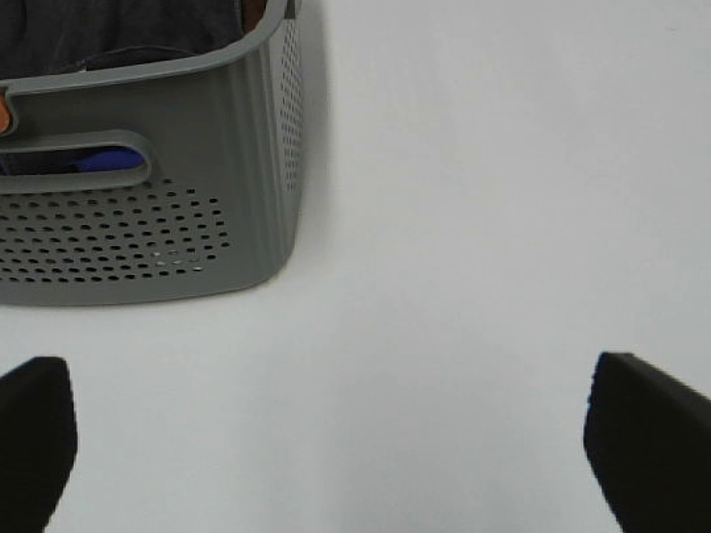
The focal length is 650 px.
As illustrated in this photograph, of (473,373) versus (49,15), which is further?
(49,15)

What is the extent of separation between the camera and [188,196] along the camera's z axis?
0.35m

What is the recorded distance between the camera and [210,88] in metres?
0.29

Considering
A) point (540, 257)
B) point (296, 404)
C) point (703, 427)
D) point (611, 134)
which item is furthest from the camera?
point (611, 134)

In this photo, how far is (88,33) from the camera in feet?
1.54

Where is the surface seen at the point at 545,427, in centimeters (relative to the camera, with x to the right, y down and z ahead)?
(10.8, 9.1, 38.2)

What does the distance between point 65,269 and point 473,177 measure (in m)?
0.30

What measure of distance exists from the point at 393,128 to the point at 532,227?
14.5cm

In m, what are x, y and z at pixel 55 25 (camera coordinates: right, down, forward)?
(-0.227, -0.183, 0.480)

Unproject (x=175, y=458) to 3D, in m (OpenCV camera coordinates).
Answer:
(-0.102, 0.109, 0.373)

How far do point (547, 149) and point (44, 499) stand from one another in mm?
477

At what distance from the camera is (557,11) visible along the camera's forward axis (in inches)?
25.02

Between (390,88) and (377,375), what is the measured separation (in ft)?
0.92

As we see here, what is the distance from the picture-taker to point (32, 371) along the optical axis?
0.11 meters

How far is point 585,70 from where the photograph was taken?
1.900ft

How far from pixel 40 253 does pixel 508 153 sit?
1.138 feet

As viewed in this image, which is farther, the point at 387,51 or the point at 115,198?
the point at 387,51

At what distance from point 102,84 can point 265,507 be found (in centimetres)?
23.1

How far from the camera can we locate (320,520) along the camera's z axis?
13.88 inches

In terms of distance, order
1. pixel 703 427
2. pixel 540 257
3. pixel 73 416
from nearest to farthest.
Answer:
pixel 703 427 → pixel 73 416 → pixel 540 257

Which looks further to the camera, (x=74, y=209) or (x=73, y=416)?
(x=74, y=209)

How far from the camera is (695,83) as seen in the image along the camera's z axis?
566mm

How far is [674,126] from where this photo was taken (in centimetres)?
53.3
